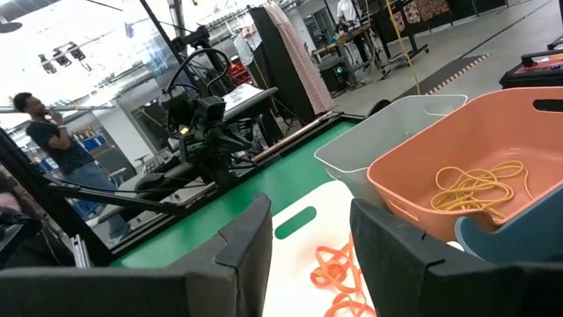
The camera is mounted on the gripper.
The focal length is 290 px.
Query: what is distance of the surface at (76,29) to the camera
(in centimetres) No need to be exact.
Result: 355 cm.
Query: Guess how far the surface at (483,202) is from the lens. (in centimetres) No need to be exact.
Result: 32 cm.
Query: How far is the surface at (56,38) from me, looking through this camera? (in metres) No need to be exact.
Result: 3.51 m.
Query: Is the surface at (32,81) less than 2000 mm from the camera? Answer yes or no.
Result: No.
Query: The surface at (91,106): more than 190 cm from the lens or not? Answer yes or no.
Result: Yes.
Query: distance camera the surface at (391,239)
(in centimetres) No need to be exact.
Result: 7 cm.
